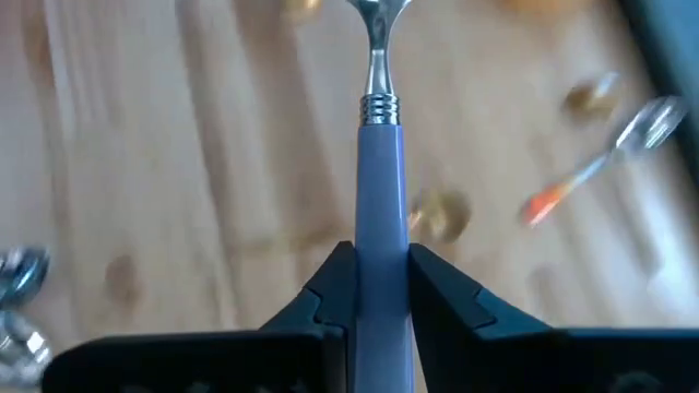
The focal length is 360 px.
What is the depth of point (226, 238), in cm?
24.5
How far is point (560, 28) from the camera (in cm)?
33.1
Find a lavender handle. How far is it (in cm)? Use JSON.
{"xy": [384, 328], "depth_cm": 9.0}
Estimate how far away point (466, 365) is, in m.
0.061
